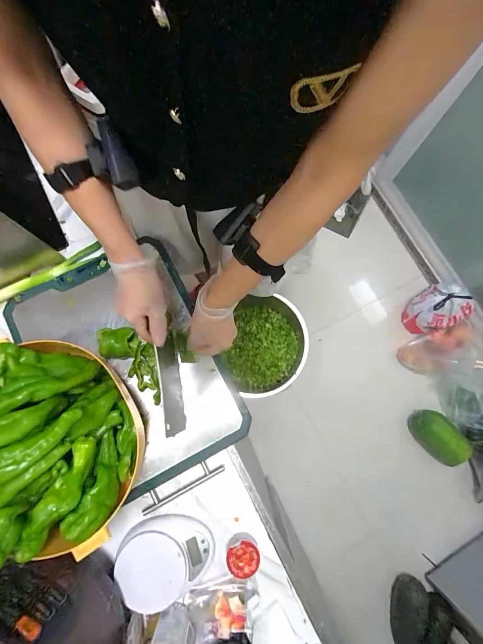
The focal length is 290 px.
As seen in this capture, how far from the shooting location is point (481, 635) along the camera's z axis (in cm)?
99.1

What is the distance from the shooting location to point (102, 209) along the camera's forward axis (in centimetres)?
36.2

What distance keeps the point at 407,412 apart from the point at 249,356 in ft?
2.972

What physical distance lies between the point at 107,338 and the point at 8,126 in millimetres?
622

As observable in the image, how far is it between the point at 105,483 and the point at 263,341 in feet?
1.571

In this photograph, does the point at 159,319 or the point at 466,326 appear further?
the point at 466,326

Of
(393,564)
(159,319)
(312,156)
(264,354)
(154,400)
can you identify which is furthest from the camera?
(393,564)

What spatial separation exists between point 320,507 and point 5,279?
4.511 feet

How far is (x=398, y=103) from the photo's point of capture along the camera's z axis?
209 mm

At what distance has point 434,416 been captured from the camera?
1187 mm

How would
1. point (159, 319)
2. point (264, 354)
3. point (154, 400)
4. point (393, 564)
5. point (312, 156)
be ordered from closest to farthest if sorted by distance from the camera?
1. point (312, 156)
2. point (159, 319)
3. point (154, 400)
4. point (264, 354)
5. point (393, 564)

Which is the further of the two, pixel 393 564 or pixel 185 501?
pixel 393 564

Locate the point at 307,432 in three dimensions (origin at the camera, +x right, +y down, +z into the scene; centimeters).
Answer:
(31.5, 52.8, 140.3)

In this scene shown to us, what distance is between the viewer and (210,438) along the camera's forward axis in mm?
504

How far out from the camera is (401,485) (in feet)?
4.115

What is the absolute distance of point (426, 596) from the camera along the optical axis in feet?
3.688

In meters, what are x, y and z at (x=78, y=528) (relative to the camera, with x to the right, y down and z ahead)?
(-0.205, 0.258, 0.368)

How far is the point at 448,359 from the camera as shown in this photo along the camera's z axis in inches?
46.31

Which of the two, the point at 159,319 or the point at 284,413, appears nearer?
the point at 159,319

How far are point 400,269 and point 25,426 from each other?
1.649m

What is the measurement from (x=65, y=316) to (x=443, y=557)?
5.315 feet

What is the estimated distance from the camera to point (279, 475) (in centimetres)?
137.1

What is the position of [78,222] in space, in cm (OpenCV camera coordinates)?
(-33.5, -20.5, 60.5)
